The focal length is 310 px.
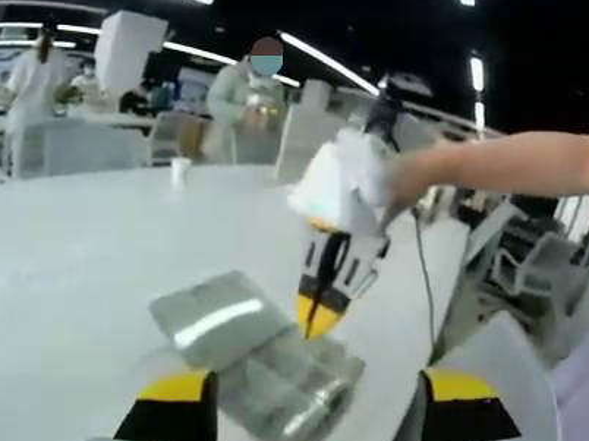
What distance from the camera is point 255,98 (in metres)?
1.680

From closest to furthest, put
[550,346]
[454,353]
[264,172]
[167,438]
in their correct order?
[167,438], [454,353], [264,172], [550,346]

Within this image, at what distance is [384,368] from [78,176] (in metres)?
1.125

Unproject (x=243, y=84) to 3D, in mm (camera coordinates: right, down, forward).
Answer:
(-298, -794, 1681)

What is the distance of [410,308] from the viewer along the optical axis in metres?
0.617

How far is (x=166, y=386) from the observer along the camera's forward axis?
87mm

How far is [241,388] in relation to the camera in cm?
29.7

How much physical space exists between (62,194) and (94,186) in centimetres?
13.7

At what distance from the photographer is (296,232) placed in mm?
894

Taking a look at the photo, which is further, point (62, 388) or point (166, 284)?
point (166, 284)

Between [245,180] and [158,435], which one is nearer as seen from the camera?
[158,435]

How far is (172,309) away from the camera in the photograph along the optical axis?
1.138 feet

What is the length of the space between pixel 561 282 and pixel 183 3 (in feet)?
19.154

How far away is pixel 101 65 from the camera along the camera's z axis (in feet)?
12.190

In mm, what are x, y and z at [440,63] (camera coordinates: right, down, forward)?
(2129, -2394, 3881)

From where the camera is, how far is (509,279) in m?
1.980

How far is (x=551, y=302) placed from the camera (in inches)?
75.20

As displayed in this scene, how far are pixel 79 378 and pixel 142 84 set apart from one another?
4.092 m

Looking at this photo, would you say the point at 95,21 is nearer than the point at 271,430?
No

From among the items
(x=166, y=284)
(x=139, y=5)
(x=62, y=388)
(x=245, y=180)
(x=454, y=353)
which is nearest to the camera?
(x=62, y=388)

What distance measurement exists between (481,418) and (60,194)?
3.367 feet

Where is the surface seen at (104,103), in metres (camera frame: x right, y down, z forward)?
(-2.251, -1.421, 3.017)

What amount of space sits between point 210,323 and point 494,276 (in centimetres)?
244.0
